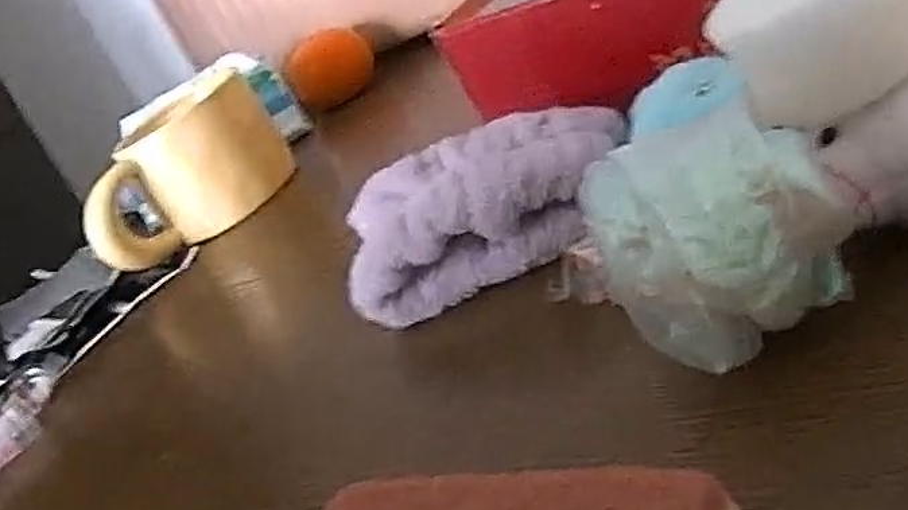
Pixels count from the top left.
Operator: camera fixed. does the cardboard box at (605, 3) move left or right to get centred horizontally?
1) left 2) right
Robot: 1)
Operator: what move in the camera's directions, left/right, up/down and forward/back, gets the cardboard box at (605, 3) to where the lilac knitted pouch at (470, 209) is?
1) right: 0.04 metres, then down: 0.08 metres, then back: 0.03 metres 2) left: 0.04 metres, then down: 0.08 metres, then back: 0.03 metres 3) left: 0.04 metres, then up: 0.08 metres, then back: 0.03 metres 4) right: 0.04 metres, then up: 0.08 metres, then back: 0.03 metres
Robot: 2)
